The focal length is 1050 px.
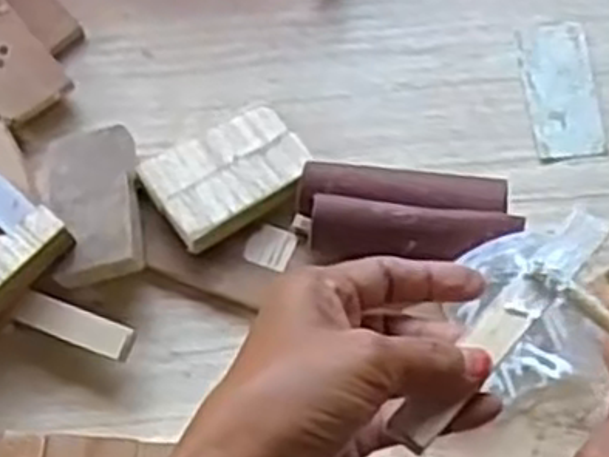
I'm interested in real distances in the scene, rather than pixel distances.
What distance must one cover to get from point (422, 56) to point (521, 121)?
0.067 metres

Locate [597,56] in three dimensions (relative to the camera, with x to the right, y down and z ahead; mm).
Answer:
(160, -94, 567)

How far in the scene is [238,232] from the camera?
1.741 ft

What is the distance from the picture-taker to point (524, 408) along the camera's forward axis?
0.498m

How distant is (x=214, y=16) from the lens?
23.66 inches

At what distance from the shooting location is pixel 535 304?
1.230 feet

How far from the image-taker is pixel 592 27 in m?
0.574

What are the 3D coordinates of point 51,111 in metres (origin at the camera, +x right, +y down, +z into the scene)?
(-0.135, -0.062, 0.574)

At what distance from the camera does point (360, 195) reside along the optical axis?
0.505m

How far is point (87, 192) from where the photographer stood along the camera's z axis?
540 millimetres

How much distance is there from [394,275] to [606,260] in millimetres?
183

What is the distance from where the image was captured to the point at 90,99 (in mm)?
578

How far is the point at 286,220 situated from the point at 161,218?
0.064 m

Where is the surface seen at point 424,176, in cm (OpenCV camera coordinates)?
(5.9, -2.5, 51.1)

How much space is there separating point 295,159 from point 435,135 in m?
0.077

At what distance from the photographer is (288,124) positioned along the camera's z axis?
0.564 metres

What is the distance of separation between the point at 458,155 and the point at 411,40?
7.6 cm
